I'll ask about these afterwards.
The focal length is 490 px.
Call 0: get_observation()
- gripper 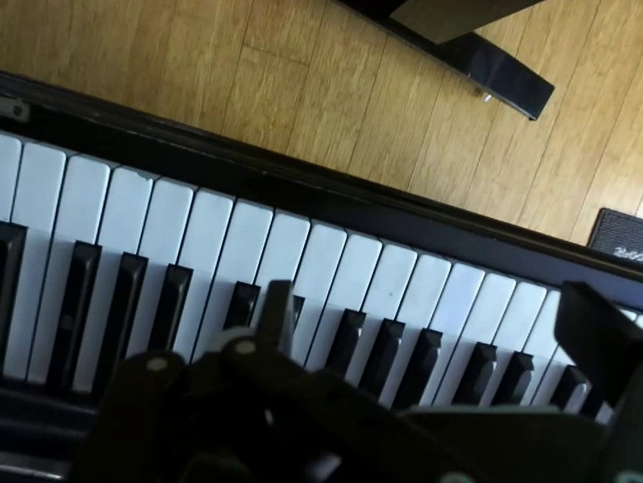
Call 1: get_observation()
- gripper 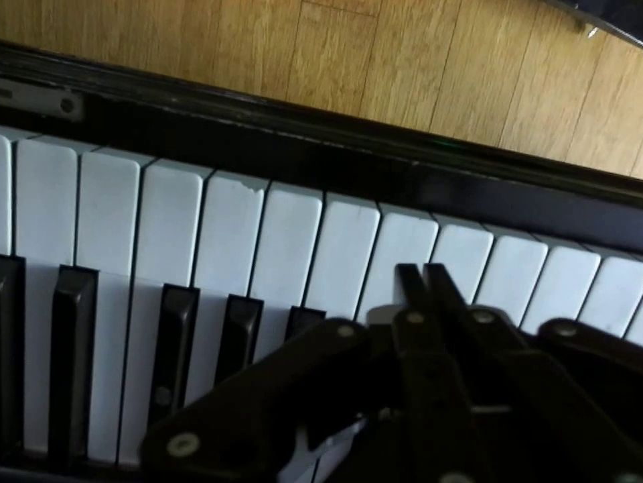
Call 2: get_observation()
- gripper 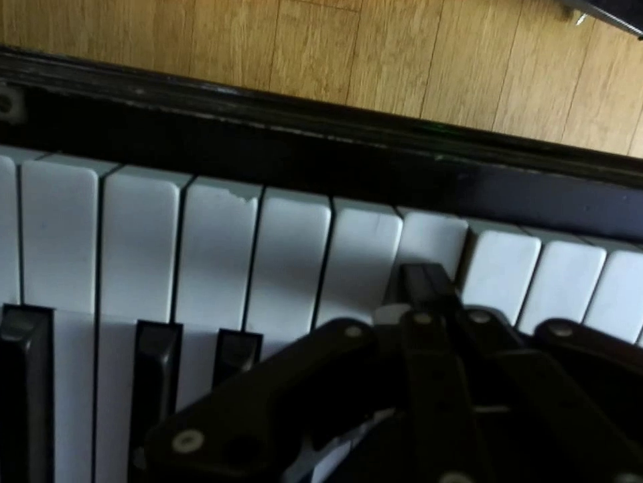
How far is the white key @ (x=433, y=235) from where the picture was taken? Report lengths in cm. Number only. 16.0
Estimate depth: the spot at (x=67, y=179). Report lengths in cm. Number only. 14.7
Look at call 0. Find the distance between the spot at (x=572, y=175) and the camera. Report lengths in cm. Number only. 108.5
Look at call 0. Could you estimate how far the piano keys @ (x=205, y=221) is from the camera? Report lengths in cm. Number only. 29.2
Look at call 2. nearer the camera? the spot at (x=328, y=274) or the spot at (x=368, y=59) spot at (x=328, y=274)
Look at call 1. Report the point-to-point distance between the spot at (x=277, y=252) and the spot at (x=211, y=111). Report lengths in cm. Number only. 6.6
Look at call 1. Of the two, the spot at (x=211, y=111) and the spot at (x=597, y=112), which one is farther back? spot at (x=597, y=112)
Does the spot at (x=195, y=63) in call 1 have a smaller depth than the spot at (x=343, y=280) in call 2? no
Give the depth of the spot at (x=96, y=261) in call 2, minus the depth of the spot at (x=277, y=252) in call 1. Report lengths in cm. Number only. -4.4
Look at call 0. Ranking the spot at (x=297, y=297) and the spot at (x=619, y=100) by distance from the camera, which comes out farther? spot at (x=619, y=100)
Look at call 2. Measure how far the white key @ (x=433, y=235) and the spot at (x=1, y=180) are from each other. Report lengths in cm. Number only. 13.3
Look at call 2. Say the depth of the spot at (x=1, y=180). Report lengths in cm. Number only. 14.7
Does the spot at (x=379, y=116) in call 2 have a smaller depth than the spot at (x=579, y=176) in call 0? yes
